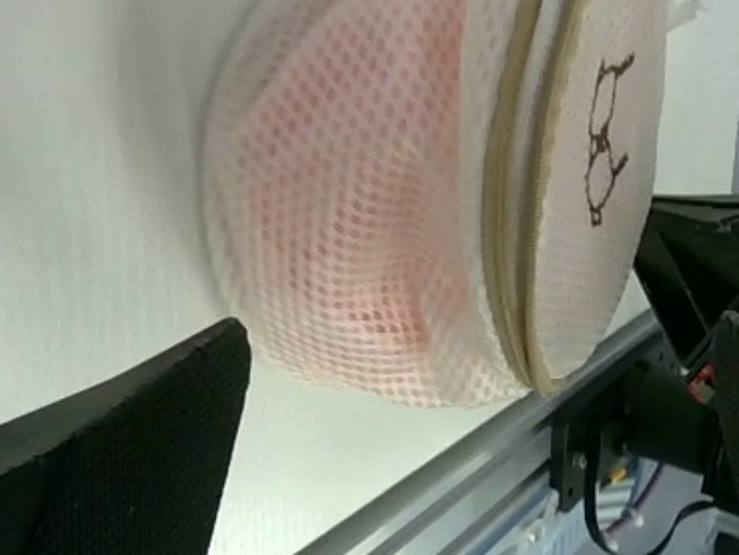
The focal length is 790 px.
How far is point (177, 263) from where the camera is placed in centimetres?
24.6

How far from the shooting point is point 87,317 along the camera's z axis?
0.228 metres

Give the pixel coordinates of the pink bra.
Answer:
(331,209)

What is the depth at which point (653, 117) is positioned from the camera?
270mm

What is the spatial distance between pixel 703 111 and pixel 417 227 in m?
0.467

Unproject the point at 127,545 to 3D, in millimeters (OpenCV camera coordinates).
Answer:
(-30, 34, 106)

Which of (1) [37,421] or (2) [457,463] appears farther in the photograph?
(2) [457,463]

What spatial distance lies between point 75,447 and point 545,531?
0.438m

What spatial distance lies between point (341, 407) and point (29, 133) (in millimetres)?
161

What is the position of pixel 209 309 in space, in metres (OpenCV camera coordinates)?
(-0.050, 0.010, 0.258)

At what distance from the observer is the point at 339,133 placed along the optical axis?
0.211 meters

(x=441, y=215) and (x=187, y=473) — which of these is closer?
(x=187, y=473)

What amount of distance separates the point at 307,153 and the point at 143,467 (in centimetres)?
12.4

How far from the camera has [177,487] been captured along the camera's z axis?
0.121 metres

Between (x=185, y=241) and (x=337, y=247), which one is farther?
(x=185, y=241)

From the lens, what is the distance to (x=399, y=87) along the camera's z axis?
0.659 ft

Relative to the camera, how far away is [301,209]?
0.223 metres

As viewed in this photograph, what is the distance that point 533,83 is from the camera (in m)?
0.184
